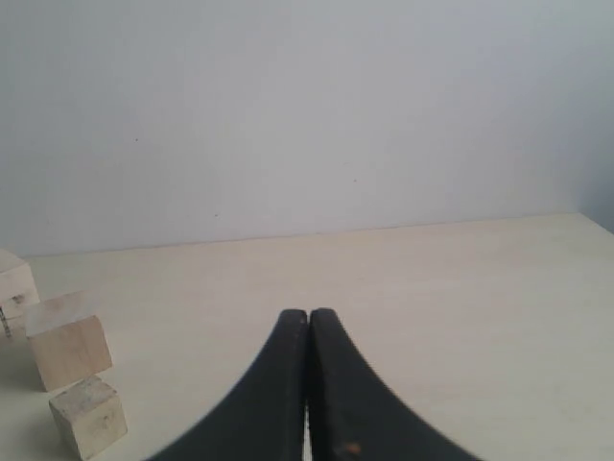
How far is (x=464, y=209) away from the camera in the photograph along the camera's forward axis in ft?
2.260

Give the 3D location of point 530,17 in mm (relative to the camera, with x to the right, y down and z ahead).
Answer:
(272, -235, 580)

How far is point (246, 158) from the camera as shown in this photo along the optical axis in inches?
25.29

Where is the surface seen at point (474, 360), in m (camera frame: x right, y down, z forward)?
(0.153, 0.135, 0.431)

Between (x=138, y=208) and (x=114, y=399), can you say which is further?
(x=138, y=208)

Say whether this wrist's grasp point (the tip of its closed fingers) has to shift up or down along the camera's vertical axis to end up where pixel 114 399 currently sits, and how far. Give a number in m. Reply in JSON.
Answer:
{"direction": "down", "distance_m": 0.113}

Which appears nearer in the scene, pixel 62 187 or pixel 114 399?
pixel 114 399

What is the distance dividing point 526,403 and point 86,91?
22.99 inches

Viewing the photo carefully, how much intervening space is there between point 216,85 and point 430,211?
1.134ft

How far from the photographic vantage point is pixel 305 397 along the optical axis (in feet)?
0.325

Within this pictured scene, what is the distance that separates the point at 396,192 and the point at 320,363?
0.599 m

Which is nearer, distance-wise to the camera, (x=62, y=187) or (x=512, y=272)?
(x=512, y=272)

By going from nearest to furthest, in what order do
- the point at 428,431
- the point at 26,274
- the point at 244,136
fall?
the point at 428,431 < the point at 26,274 < the point at 244,136

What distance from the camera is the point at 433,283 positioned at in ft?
1.803

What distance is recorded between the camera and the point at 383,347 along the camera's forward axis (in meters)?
0.458

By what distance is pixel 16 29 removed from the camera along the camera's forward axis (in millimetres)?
563

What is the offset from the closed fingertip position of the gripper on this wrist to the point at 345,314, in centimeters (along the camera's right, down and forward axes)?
(4.2, 7.7, 39.0)

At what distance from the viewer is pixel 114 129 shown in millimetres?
618

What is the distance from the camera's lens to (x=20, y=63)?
0.579 metres

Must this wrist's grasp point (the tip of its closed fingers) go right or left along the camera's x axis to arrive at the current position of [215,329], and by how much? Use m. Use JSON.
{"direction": "left", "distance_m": 0.098}

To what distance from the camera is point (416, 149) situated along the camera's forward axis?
25.49 inches

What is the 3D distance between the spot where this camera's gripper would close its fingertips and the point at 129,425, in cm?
34.6

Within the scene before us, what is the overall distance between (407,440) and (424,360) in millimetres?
398

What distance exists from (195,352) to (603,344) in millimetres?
386

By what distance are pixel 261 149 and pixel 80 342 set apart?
32.1 centimetres

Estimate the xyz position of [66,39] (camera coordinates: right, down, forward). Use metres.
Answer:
(-0.286, -0.205, 0.570)

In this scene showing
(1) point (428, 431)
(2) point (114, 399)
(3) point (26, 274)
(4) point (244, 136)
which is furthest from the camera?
(4) point (244, 136)
